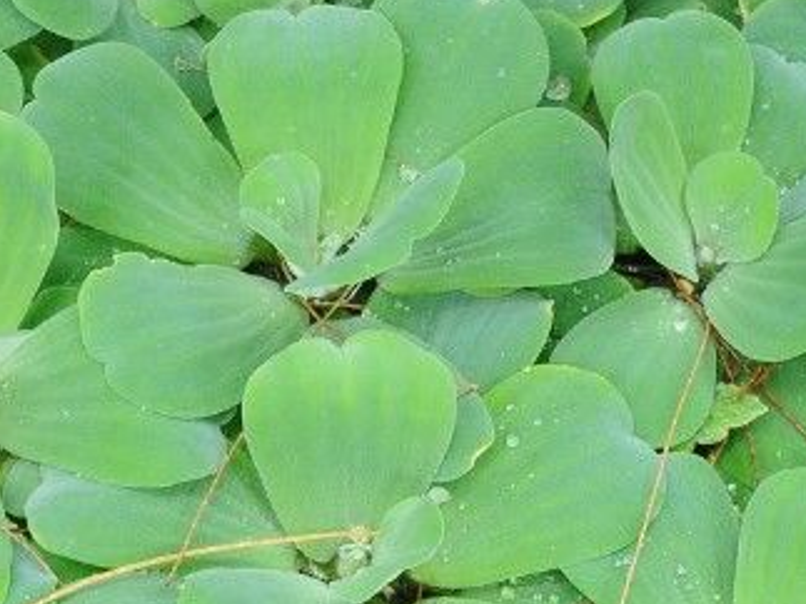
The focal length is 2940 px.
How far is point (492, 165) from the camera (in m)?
0.723
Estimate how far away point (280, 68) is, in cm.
72.2
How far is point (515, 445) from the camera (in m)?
0.692
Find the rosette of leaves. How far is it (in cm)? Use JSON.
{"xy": [345, 148], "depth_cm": 72.4}
